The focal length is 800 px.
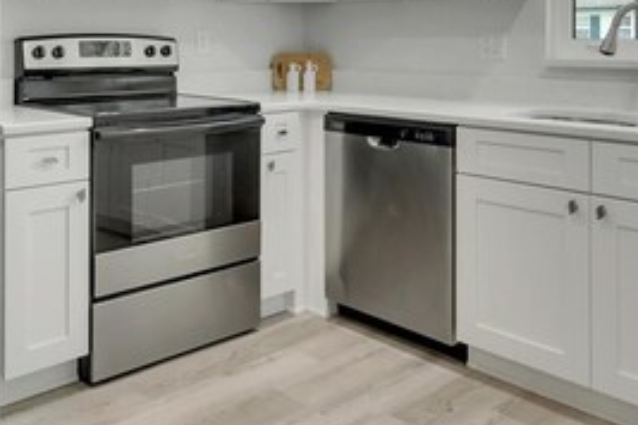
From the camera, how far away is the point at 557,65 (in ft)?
10.5

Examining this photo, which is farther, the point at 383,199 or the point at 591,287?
the point at 383,199

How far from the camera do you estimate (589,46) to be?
3.16 m

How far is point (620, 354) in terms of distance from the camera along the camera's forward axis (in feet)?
8.34

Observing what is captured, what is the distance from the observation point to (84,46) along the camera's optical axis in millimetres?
3039

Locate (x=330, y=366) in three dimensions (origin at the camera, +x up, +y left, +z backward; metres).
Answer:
(-0.54, -0.03, -2.97)

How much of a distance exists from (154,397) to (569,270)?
139cm

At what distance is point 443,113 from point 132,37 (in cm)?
132

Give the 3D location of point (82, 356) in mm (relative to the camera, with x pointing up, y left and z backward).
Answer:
(-477, 796, -2685)

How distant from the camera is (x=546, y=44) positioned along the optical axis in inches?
127

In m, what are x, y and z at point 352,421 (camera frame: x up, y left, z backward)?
(-0.63, -0.09, -2.58)

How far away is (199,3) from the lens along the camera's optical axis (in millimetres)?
3541

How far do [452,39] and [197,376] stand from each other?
181cm

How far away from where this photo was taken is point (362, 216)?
3226 mm

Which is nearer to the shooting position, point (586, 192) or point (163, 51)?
point (586, 192)

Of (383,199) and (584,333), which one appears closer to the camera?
(584,333)

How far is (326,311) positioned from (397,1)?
1.46m

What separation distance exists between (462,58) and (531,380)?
141cm

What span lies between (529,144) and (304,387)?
3.61ft

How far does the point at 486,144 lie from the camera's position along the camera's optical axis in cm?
278

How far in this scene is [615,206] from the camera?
2477mm
